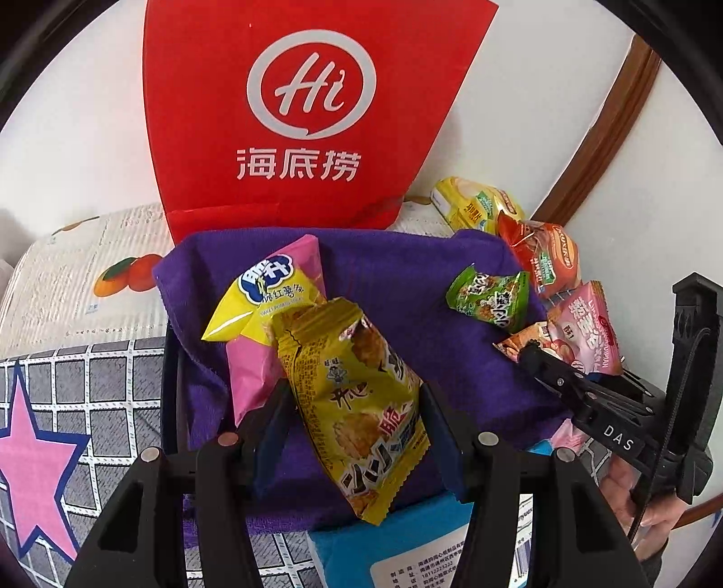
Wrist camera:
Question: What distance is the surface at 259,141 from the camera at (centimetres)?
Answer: The surface at 259,141 appears at a camera distance of 15.8 centimetres.

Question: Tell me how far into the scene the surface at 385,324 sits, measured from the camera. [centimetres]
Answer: Along the camera's viewing axis, the surface at 385,324 is 22.2 centimetres out.

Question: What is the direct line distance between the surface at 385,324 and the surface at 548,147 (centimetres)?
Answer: From the surface at 385,324 to the surface at 548,147 it is 48.9 centimetres.

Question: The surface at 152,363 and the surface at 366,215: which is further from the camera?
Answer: In terms of distance to the camera, between the surface at 152,363 and the surface at 366,215 the larger belongs to the surface at 366,215.

